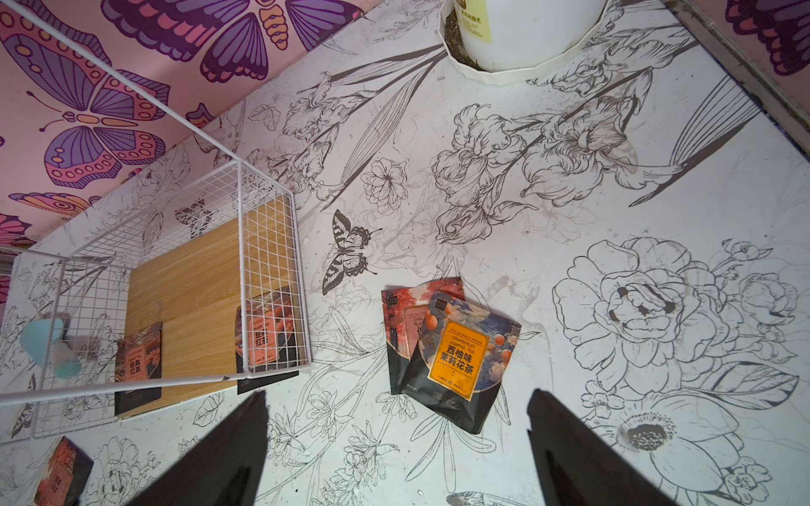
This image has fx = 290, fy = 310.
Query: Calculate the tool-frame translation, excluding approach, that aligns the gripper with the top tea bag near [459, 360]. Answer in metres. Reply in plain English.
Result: To line the gripper up with the top tea bag near [459, 360] in its own frame, it should move 0.050 metres right and 0.098 metres down.
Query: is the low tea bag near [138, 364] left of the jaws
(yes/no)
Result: Yes.
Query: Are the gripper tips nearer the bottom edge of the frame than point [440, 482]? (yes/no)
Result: No.
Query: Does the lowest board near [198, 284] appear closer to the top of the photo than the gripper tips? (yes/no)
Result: Yes.
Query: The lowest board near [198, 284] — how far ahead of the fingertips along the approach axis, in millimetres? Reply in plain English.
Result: The axial distance from the jaws to the lowest board near [198, 284] is 246 millimetres.
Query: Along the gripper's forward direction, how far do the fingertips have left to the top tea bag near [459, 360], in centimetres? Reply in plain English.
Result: The approach depth from the fingertips to the top tea bag near [459, 360] is about 11.4 centimetres.
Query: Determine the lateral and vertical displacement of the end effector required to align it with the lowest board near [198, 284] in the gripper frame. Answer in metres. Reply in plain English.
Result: The alignment correction needed for the lowest board near [198, 284] in the end effector's frame is 0.262 metres left and 0.116 metres down.
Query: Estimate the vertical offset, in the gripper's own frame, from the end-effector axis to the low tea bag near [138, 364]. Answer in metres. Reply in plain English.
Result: The up/down offset of the low tea bag near [138, 364] from the tool axis, in the gripper's frame, is 0.198 metres down.
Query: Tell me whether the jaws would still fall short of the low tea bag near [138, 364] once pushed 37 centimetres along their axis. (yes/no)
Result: No.
